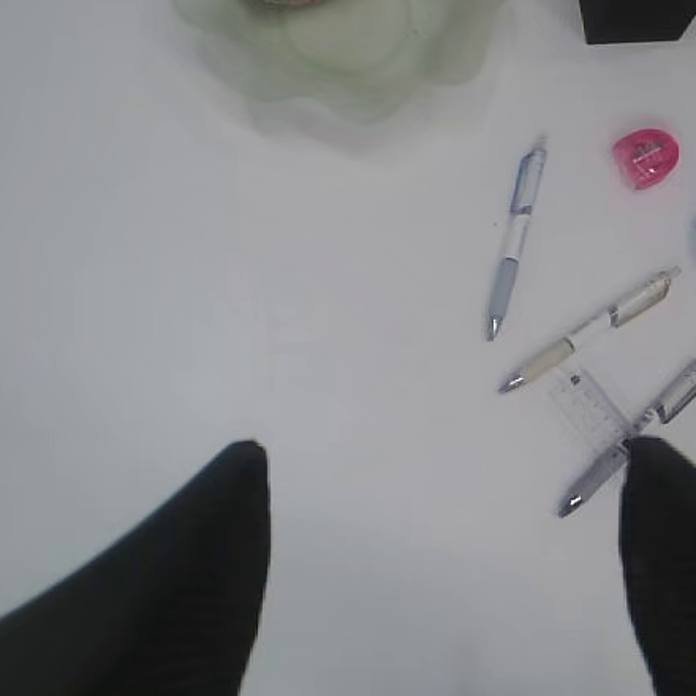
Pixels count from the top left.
width (the pink sharpener seen at [646, 154]) - 4.0cm
viewer distance to the pink sharpener seen at [646, 154] - 52.7cm
